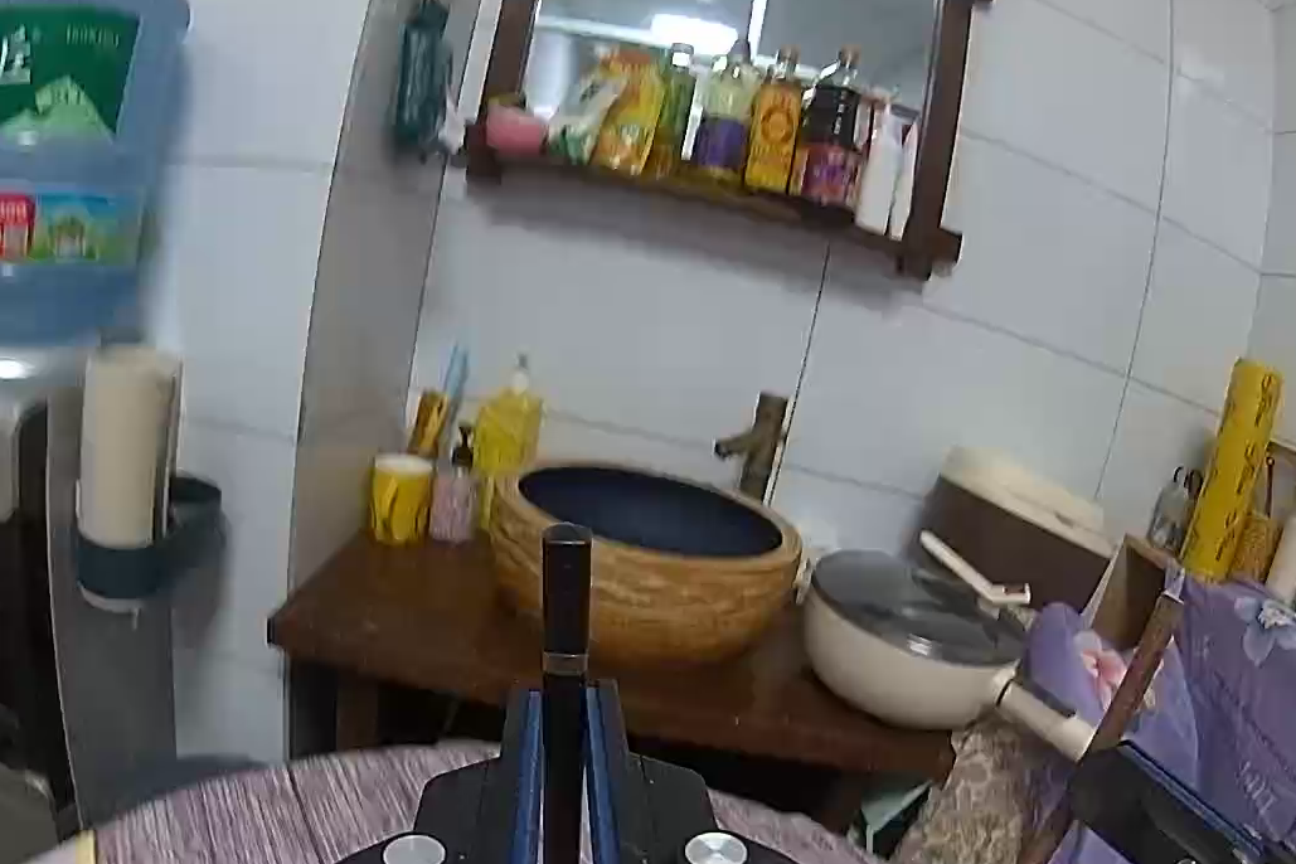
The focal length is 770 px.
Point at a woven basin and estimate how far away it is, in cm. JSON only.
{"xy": [695, 567], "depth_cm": 78.4}
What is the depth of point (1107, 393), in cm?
107.2
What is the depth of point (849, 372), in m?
1.118
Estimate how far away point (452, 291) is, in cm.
114.6
